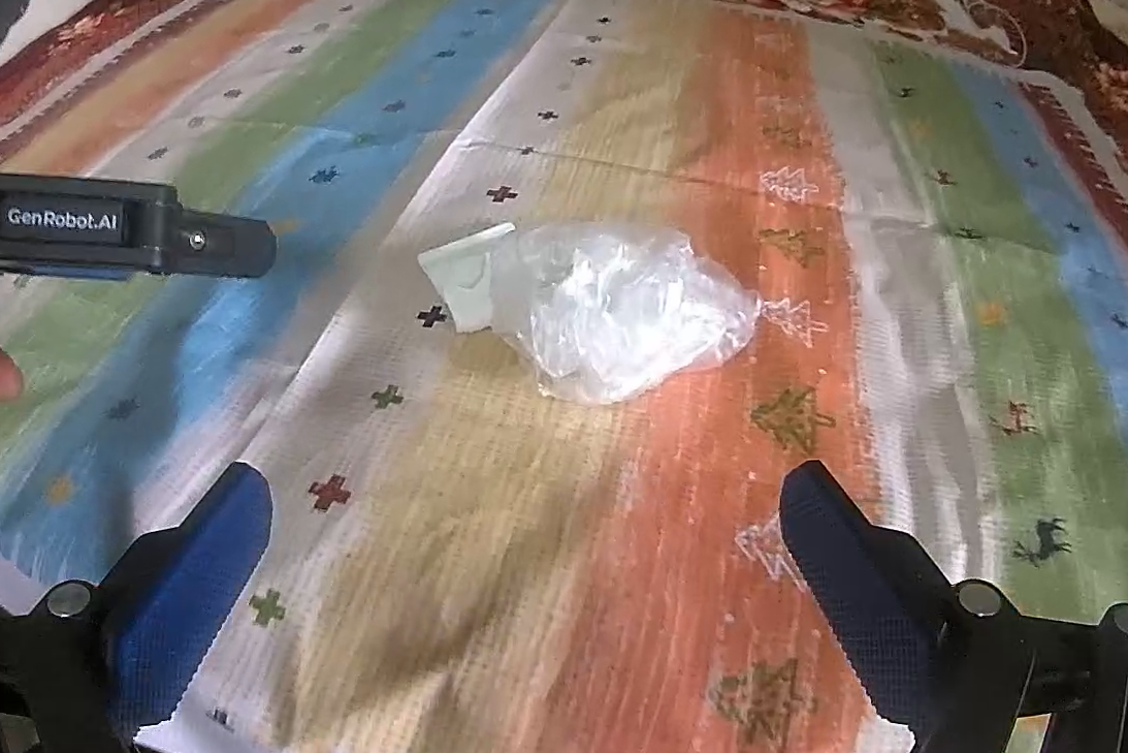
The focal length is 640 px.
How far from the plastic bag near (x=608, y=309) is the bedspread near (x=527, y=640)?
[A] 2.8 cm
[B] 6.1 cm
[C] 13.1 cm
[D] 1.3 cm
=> C
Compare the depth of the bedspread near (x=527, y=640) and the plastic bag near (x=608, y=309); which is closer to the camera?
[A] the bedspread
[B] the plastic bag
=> A
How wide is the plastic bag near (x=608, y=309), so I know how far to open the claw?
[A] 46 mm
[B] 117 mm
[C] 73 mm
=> C
